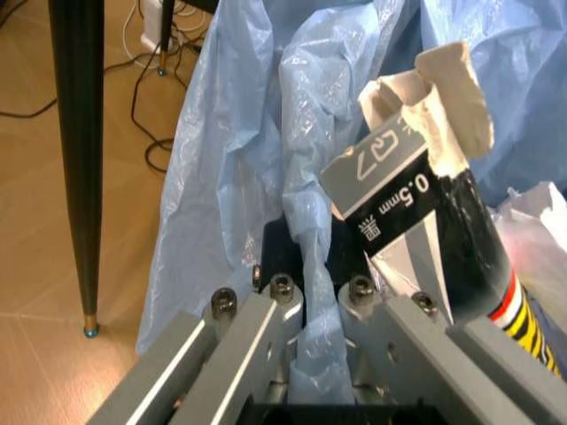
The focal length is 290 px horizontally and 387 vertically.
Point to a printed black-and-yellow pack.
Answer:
[416,213]

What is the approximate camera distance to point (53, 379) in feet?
2.138

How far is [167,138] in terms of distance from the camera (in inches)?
39.65

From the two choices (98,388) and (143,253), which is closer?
(98,388)

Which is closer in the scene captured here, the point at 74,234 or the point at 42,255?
the point at 74,234

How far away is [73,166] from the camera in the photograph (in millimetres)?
366

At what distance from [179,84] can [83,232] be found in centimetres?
79.2

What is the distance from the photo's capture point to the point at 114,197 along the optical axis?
2.829 ft

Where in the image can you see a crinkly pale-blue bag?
[239,133]

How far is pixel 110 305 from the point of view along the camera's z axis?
0.748 m

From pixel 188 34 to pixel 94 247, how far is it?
3.264 ft

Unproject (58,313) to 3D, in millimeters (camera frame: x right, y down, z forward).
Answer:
(-544, 185, 703)

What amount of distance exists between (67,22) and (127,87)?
87.5cm

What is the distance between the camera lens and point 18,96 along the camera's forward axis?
883 mm

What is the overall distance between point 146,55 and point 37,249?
0.667 m

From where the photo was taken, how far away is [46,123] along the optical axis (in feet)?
2.887

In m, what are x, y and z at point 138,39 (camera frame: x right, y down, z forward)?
(-0.564, -0.524, 1.143)

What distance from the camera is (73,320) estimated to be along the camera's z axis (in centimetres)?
70.8
